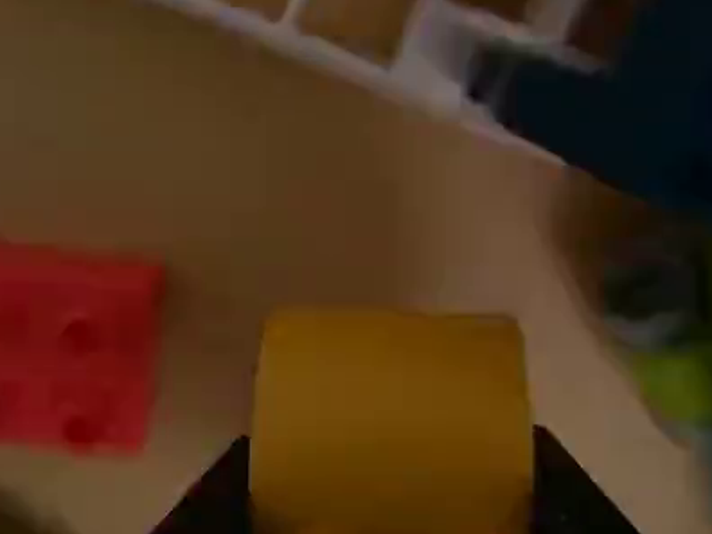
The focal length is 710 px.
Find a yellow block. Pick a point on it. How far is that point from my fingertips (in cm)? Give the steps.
Where the fingertips would meet: pixel (393, 470), depth: about 9.5 cm
Yellow block: pixel (392, 450), depth: about 7.3 cm
Ahead = object depth - fingertip depth = 7.3 - 9.5 = -2.2 cm
Right of the fingertips: about 0.0 cm
Down from the fingertips: about -1.0 cm
Straight-line distance = sqrt(ahead^2 + right^2 + down^2) = sqrt((-2.2)^2 + 0.0^2 + (-1.0)^2) = 2.4 cm
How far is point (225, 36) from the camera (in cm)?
10.7
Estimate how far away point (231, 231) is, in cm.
11.7
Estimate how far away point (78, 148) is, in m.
0.11
